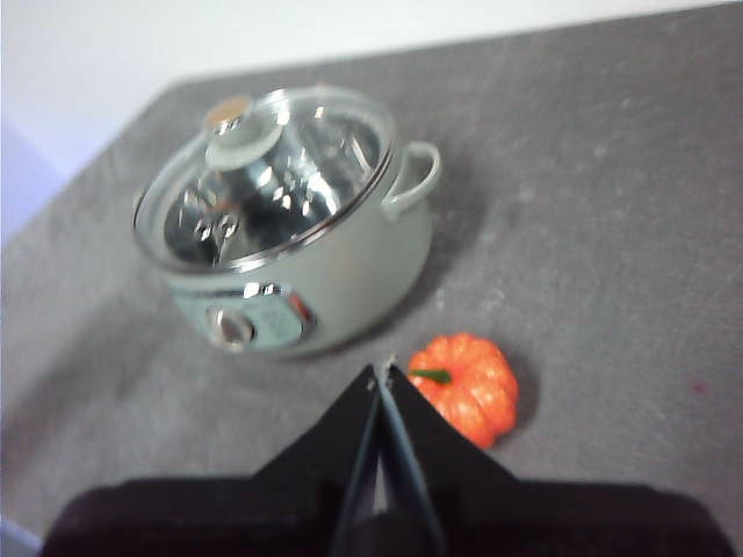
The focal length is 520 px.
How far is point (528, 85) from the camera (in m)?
0.649
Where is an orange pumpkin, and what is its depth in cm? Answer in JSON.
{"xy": [462, 374], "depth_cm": 35.8}
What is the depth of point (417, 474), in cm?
8.2
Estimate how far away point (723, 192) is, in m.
0.451
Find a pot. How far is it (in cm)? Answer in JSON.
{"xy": [282, 226], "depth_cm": 57.0}
